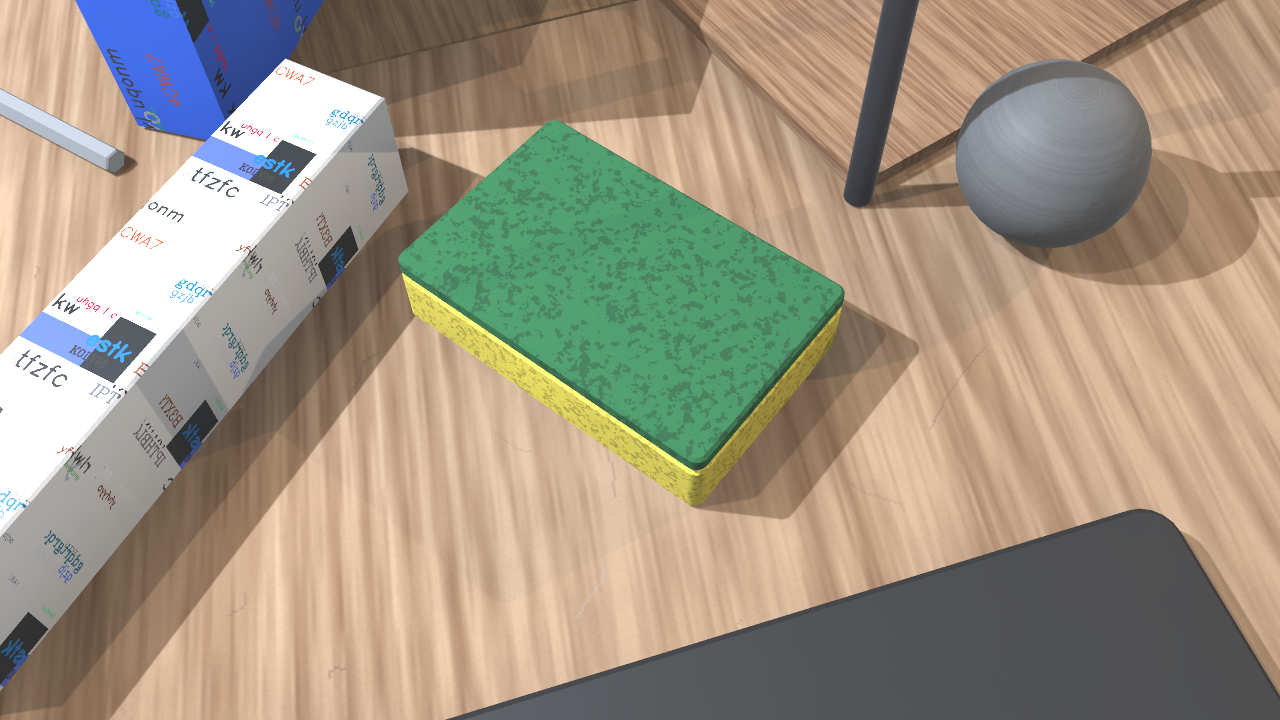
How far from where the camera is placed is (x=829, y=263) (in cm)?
38.4

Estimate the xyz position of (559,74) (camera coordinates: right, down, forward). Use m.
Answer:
(-0.029, -0.101, 0.430)

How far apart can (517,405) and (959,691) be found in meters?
0.146

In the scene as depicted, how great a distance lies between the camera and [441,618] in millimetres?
321

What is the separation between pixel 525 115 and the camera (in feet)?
1.377

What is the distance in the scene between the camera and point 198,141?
0.414 m

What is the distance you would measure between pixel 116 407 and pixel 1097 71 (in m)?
0.287

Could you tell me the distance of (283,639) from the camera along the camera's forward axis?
0.318 metres

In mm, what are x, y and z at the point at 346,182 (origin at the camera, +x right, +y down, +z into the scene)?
(-88, -53, 364)

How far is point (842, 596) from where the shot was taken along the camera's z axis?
0.324 m

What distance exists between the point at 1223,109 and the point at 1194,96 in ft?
0.035

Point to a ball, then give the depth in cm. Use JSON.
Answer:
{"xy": [1053, 153], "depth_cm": 34.4}

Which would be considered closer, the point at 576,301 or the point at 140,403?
the point at 140,403

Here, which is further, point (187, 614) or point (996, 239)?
point (996, 239)

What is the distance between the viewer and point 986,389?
0.359m

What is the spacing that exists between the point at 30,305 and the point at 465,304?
0.145 meters

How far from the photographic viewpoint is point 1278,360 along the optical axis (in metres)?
0.363

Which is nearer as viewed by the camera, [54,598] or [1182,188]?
[54,598]
